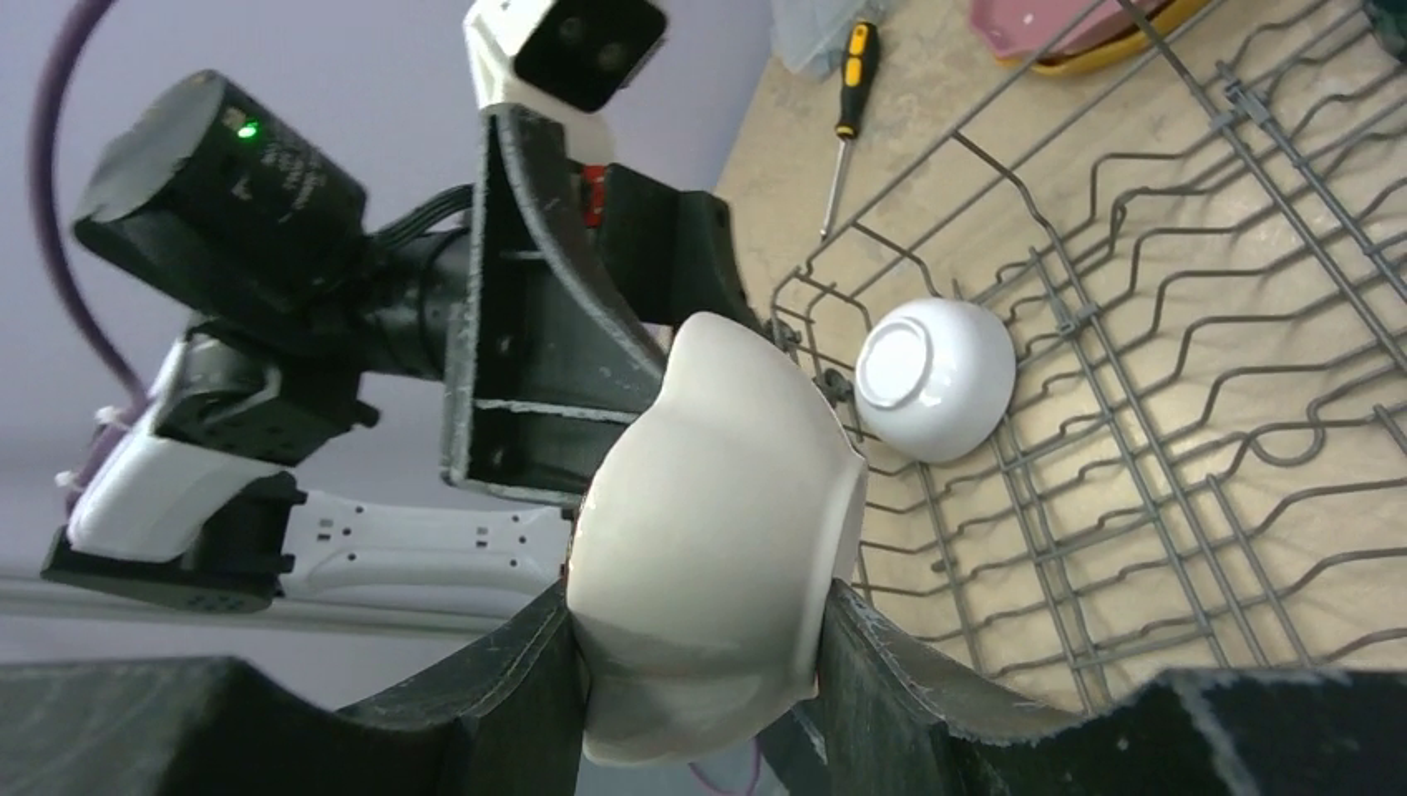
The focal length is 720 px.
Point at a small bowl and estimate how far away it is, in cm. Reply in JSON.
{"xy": [934, 365], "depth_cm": 43.7}
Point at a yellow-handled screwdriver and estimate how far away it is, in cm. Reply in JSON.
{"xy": [861, 48], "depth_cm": 61.8}
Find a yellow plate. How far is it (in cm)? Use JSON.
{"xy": [1115, 50], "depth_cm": 42.9}
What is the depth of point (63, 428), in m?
0.62
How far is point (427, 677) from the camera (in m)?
0.09
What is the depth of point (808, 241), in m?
0.66
